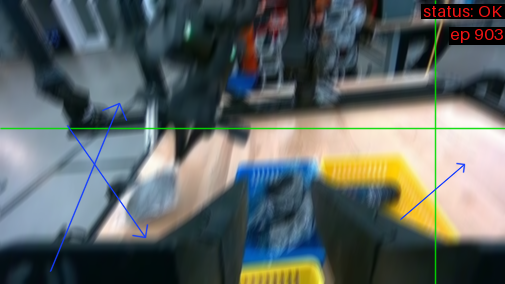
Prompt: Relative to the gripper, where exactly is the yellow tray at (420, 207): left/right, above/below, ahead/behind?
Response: right 18.3 centimetres, down 11.8 centimetres, forward 15.4 centimetres

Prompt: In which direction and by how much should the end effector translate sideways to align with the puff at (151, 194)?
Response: left 18.2 centimetres

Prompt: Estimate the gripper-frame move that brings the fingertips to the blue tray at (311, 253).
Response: right 4.5 centimetres, down 13.1 centimetres, forward 9.6 centimetres

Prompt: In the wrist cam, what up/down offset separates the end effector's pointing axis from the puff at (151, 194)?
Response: down 17.6 centimetres

